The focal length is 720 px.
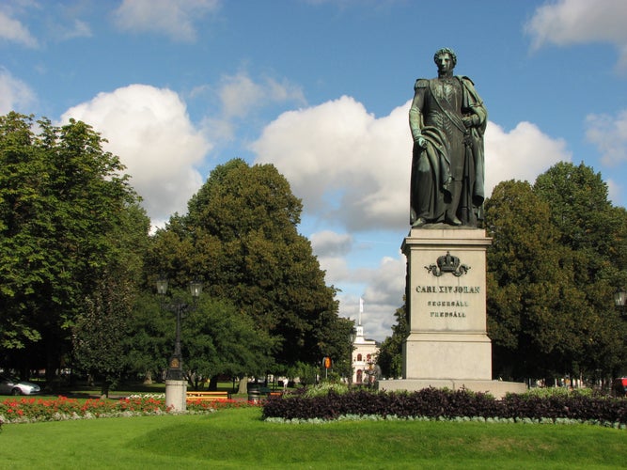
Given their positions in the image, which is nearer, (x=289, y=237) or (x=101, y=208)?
(x=101, y=208)

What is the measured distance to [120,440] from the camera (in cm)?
1517

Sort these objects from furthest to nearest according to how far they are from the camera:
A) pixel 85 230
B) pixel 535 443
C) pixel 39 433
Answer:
pixel 85 230 > pixel 39 433 > pixel 535 443

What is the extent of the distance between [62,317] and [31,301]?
1.77 m

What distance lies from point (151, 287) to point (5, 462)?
35125mm

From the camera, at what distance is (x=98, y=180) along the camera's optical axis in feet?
116

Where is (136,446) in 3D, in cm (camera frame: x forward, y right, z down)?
(1396, -342, 410)

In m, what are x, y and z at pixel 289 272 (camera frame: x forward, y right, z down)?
(45.53, -1.54, 2.34)

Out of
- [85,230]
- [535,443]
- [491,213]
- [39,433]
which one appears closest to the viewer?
[535,443]

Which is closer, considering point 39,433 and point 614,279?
point 39,433

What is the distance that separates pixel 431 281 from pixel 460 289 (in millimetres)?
687

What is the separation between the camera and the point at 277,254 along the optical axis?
1800 inches

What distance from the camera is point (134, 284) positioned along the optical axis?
45.2 m

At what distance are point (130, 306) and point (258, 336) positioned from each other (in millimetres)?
7053

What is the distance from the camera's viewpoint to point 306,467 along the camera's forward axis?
11062 millimetres

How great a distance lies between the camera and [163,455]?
12844 mm

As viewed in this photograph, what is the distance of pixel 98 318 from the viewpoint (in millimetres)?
35125

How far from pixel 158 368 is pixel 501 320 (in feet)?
60.4

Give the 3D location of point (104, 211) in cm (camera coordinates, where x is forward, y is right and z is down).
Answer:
(3516, -1016, -112)

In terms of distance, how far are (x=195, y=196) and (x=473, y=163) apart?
38764 mm

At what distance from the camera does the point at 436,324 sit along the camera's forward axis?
16.5 m

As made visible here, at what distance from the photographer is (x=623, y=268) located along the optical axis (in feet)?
154
